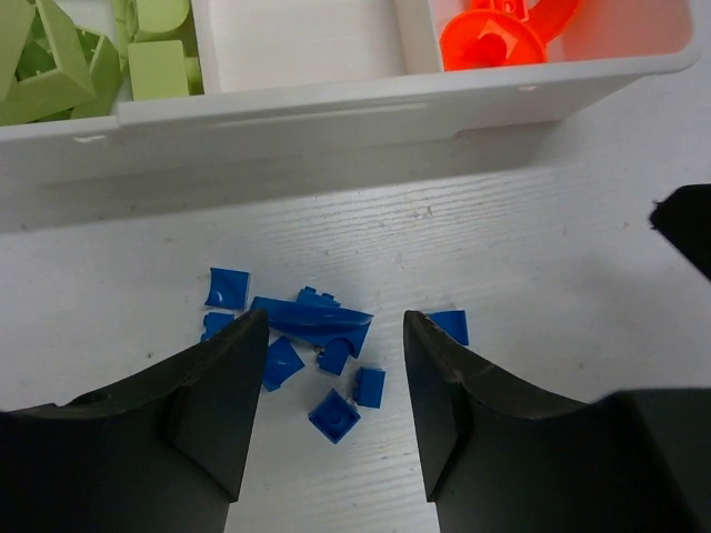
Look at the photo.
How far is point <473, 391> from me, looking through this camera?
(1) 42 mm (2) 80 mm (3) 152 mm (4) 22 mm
2

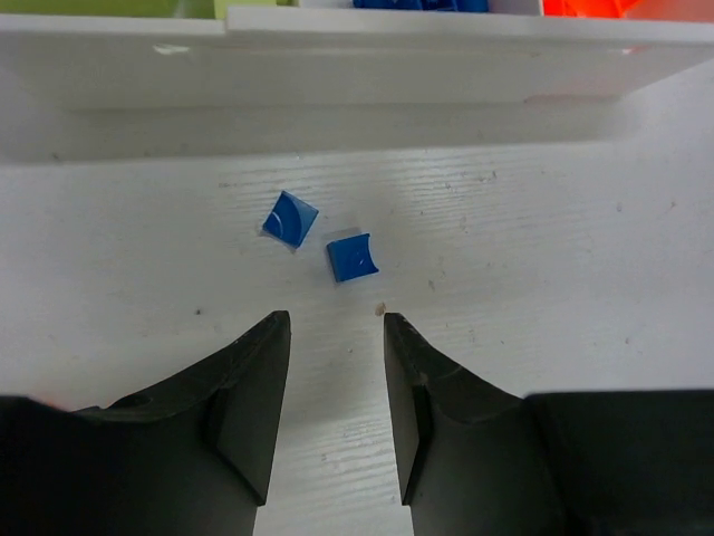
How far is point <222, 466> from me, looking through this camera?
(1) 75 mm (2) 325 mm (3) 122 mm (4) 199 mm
1

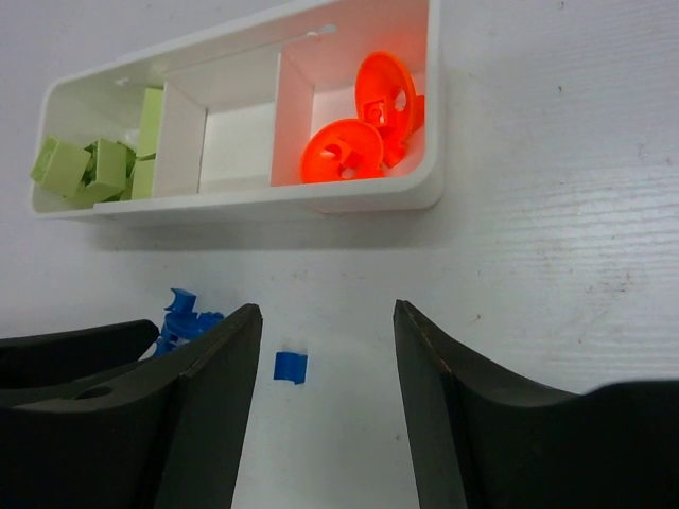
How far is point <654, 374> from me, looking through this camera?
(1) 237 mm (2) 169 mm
2

